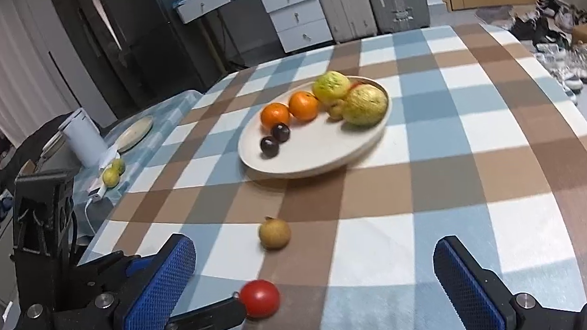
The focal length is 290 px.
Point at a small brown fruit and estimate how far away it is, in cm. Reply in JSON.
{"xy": [273, 231], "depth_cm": 24.6}
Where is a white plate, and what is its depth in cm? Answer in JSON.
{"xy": [136, 131], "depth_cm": 92.8}
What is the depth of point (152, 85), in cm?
228.2
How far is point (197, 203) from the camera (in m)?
0.35
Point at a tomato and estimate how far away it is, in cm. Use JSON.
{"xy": [260, 295], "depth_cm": 19.6}
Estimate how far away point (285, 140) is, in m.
0.37
